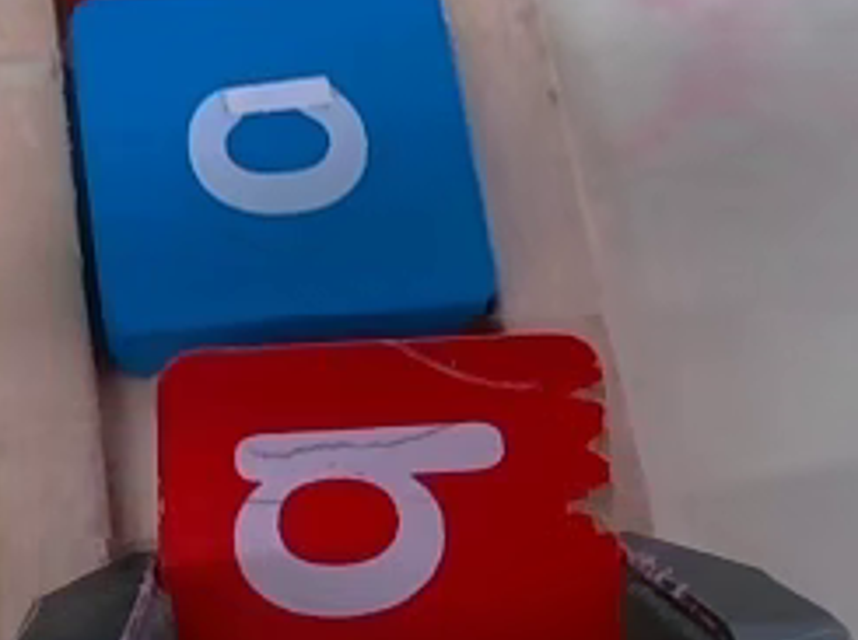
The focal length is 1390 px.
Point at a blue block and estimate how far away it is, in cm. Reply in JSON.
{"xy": [281, 187], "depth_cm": 11.1}
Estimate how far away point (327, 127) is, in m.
0.113
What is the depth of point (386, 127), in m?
0.113
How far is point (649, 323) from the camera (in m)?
0.116
